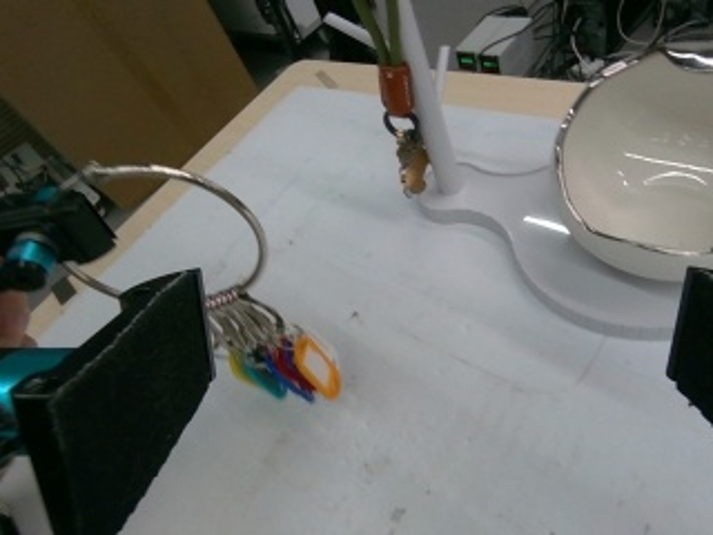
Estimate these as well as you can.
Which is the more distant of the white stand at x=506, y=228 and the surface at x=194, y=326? The white stand at x=506, y=228 is the farther one.
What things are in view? Ring of colourful key tags, hanging keys, white stand, bowl, table, gripper jaws, cables
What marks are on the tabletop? The pale surface has faint scratches and small dark smudges.
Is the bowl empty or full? It looks empty
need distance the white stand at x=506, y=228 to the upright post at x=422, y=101 I'd say 11 centimetres.
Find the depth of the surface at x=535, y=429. It's about 27 centimetres away.
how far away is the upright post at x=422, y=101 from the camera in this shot It's about 33 centimetres away.
